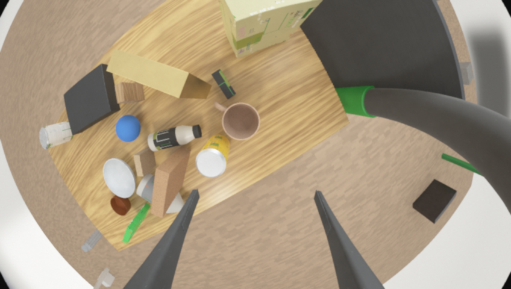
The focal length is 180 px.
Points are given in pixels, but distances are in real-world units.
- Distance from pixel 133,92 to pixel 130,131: 3 inches
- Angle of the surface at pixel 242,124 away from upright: 90 deg
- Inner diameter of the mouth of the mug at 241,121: 3 inches
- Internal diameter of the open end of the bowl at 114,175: 5 inches
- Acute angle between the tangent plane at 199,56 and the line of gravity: 90 deg
